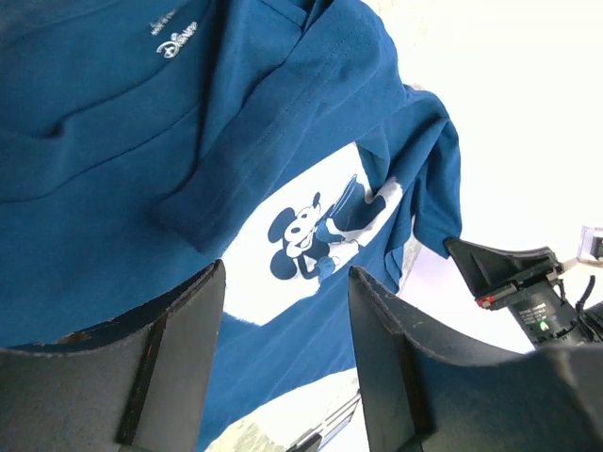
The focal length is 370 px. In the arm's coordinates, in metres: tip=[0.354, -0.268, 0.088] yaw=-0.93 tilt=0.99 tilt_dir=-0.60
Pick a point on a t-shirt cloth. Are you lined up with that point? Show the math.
T-shirt cloth: pixel (250, 132)
Spot straight below the gripper: (204, 232)
Gap right in the picture ≈ 0.036 m
Gap up in the picture ≈ 0.037 m
Picture right, in the arm's axes = (cos(yaw), sin(yaw)) = (cos(-0.93), sin(-0.93)) = (0.598, -0.802)
Picture up, in the arm's axes = (-sin(yaw), cos(yaw)) = (0.802, 0.598)
Move = gap right × picture right + gap up × picture up = 0.036 × (0.598, -0.802) + 0.037 × (0.802, 0.598) = (0.051, -0.007) m
Target = tip + move = (0.354, -0.268) + (0.051, -0.007) = (0.405, -0.275) m
Distance to move = √(0.051² + (-0.007)²) = 0.051 m
Lined up (within 0.02 m)? 0.051 ≥ 0.02, so no
